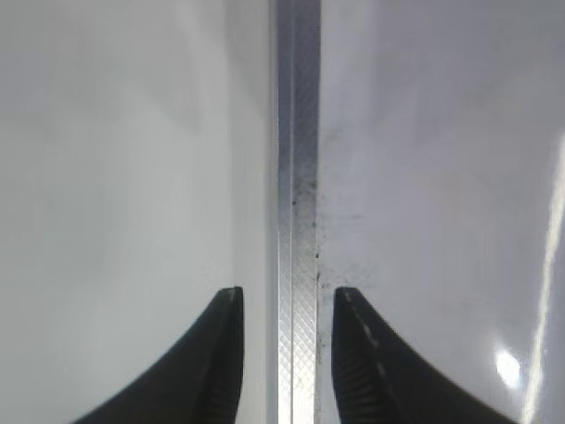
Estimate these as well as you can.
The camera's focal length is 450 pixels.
1. Give me the range from the camera to the point at (321, 255). No need to be exact.
Somewhere near 19cm.
2. Depth comparison between the point at (558, 134) and the point at (545, 410): which is farther?
The point at (545, 410) sits farther back.
3. Find out if the point at (32, 309) is farther than 10cm from the camera
Yes.
4. So how far away from us is the point at (70, 357) in this picture? No need to be exact.
Approximately 19cm.
5. How far is the point at (235, 205) from me, looking through this camera? No need to be exact.
Estimated at 18cm.
6. Depth of the point at (177, 246) from the viewer? No need to be exact.
It's roughly 18cm from the lens.
7. how far apart the point at (558, 134) and the point at (177, 246)
No need to be exact.
Just about 17cm.
